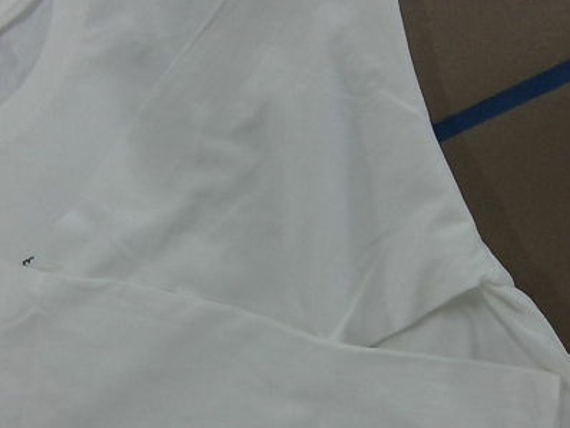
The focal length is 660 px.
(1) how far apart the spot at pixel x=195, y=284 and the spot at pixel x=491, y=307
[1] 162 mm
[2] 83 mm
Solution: [1] 162 mm
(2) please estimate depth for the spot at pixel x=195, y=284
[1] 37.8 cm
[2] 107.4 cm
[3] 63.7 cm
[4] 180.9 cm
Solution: [1] 37.8 cm
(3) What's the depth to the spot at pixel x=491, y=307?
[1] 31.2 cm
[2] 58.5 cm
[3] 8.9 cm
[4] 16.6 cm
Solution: [1] 31.2 cm
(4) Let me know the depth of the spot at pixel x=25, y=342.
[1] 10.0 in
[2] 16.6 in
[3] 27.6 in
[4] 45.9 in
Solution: [2] 16.6 in
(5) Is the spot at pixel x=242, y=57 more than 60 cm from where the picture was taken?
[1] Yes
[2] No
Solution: [2] No
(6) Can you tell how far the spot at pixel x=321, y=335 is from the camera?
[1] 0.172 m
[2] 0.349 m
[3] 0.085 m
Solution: [2] 0.349 m
